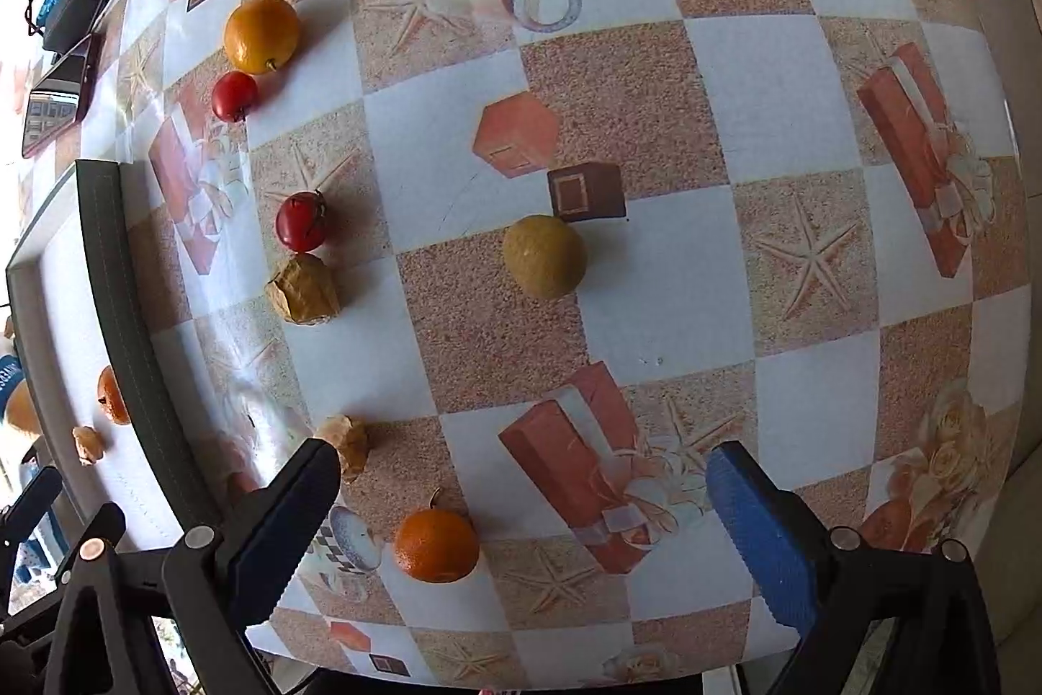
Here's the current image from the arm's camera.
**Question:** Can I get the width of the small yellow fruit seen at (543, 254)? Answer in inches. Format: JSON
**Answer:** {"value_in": 1.2}

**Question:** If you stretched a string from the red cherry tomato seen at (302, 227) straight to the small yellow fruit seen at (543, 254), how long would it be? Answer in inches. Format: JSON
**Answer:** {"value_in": 4.0}

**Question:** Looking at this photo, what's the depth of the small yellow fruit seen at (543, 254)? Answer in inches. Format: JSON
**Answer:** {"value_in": 6.1}

